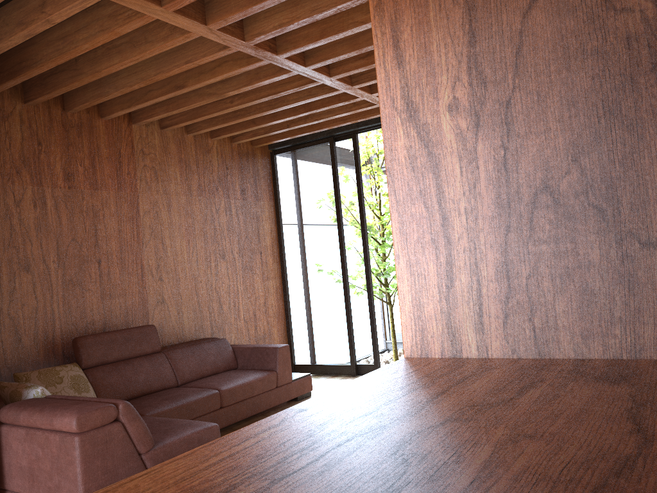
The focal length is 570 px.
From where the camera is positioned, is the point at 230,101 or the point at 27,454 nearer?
the point at 27,454

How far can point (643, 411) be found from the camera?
47cm

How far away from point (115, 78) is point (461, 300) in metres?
3.46

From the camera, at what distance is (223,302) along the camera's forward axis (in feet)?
16.6

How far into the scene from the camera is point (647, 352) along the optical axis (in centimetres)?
67

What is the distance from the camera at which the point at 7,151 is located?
358 centimetres

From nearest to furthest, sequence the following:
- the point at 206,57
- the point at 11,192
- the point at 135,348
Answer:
the point at 206,57 < the point at 11,192 < the point at 135,348

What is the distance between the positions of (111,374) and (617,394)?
12.0 feet

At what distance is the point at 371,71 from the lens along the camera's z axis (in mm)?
3904

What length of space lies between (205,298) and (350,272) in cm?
138

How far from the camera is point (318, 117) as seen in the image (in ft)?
15.8

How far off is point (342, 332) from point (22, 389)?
3032 millimetres

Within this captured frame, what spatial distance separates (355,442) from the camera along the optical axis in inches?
18.2

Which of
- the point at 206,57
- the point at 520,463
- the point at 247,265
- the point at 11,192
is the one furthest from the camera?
the point at 247,265

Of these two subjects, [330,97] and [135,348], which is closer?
[135,348]

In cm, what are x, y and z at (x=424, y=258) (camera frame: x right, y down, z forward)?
(12, 1, 81)

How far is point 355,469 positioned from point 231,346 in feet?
14.6

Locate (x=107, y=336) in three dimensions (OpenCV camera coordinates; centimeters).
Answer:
(-154, 58, 380)

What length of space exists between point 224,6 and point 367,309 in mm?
3217

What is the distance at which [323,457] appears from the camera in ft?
1.42

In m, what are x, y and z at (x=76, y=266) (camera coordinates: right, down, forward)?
(-1.79, 0.12, 3.90)

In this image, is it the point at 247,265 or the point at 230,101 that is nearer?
the point at 230,101

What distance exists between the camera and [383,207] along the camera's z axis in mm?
6251
